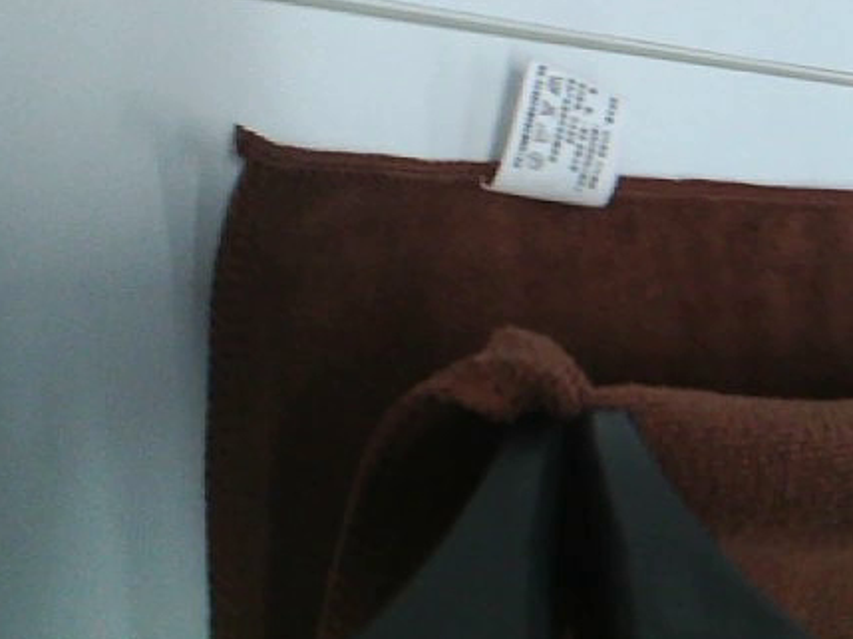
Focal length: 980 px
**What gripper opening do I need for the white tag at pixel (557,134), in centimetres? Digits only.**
2.5

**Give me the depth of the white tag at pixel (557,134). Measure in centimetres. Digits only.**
21.5

